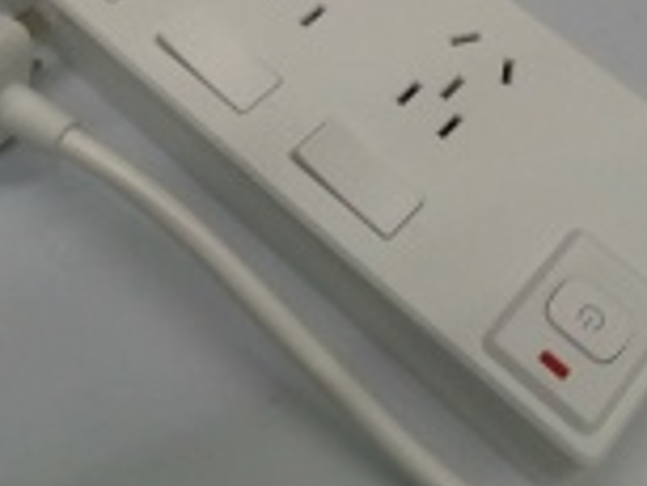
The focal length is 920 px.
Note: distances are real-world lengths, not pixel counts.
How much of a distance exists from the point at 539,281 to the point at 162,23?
0.346ft

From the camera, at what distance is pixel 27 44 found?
0.675 ft

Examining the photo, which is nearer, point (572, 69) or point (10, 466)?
point (10, 466)

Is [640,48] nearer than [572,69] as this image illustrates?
No

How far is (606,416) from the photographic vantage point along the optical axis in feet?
0.616

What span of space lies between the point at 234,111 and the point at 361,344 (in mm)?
61

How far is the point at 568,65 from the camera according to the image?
223 millimetres

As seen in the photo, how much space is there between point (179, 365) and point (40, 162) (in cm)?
6.2

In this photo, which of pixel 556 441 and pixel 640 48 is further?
pixel 640 48

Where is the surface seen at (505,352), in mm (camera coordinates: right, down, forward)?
(37, 22, 190)

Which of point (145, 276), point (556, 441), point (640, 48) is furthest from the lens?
point (640, 48)

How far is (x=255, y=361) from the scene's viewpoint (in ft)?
0.693

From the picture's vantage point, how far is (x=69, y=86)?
233 millimetres

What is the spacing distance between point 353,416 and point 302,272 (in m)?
0.038

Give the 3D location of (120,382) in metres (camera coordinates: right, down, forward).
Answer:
(-0.044, 0.030, 0.206)

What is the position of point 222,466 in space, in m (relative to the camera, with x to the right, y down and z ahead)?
(-0.021, 0.047, 0.201)

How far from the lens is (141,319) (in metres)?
0.212

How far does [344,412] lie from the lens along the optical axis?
7.72 inches

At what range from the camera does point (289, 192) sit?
0.662 feet

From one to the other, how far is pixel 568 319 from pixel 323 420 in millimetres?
58

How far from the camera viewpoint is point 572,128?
0.707 feet

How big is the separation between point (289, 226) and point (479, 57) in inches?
2.52

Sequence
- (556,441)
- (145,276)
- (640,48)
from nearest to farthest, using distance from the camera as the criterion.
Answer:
1. (556,441)
2. (145,276)
3. (640,48)
